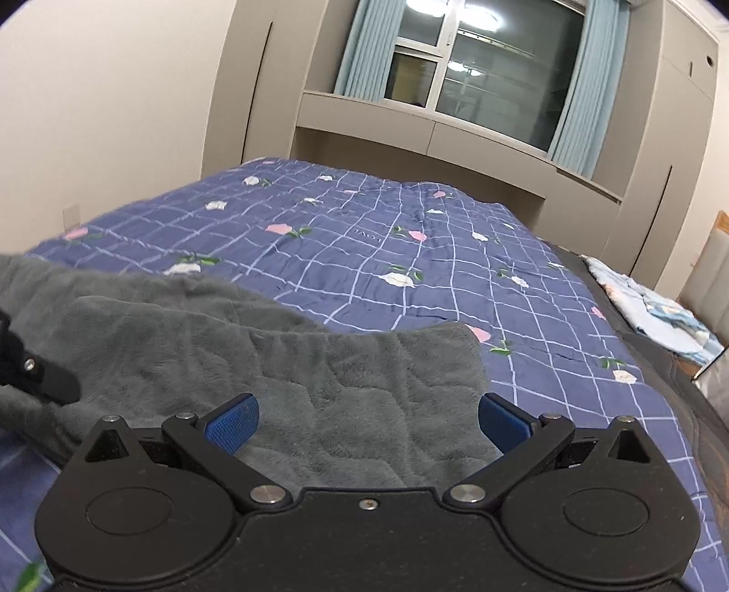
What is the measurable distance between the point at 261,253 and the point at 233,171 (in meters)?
0.59

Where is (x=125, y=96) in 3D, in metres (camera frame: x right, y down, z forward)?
(-0.992, -0.890, 0.908)

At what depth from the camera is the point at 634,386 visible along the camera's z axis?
0.35 m

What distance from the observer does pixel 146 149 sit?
118.7cm

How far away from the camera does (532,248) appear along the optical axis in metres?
0.81

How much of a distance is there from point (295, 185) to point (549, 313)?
67.8cm

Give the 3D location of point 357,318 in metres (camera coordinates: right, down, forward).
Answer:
(-0.012, 0.005, 0.373)

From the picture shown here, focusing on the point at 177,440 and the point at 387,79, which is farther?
the point at 387,79

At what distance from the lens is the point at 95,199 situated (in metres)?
1.00

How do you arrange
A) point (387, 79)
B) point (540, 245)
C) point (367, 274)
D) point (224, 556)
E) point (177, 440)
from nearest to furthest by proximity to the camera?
point (224, 556) < point (177, 440) < point (367, 274) < point (540, 245) < point (387, 79)

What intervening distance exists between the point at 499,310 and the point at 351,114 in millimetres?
1451

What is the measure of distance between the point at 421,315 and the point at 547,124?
7.972ft

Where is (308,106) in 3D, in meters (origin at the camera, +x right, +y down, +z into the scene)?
(-0.303, -1.052, 1.486)

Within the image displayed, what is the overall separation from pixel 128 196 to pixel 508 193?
1.91 meters

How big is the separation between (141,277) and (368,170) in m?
1.71

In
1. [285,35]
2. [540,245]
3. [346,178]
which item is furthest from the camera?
[285,35]

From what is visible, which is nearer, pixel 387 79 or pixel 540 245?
pixel 540 245

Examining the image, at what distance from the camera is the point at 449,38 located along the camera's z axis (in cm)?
167.5

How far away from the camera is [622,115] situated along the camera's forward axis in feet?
4.61

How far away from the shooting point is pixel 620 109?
1.41 meters

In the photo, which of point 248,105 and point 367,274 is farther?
point 248,105

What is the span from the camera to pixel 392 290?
0.45 metres

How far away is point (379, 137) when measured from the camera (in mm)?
1530
